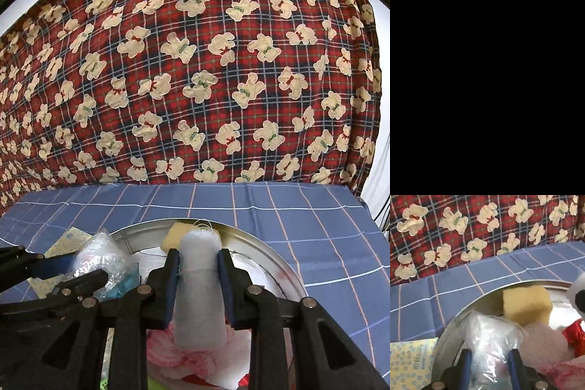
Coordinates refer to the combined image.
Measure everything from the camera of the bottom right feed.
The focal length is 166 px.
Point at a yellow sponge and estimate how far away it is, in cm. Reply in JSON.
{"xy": [525, 303], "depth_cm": 21.2}
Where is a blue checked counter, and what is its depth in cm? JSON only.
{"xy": [408, 306], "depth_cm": 32.1}
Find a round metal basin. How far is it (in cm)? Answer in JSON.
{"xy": [451, 333], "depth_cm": 19.3}
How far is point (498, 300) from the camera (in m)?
0.240
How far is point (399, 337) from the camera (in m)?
0.265
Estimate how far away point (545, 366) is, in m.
0.170
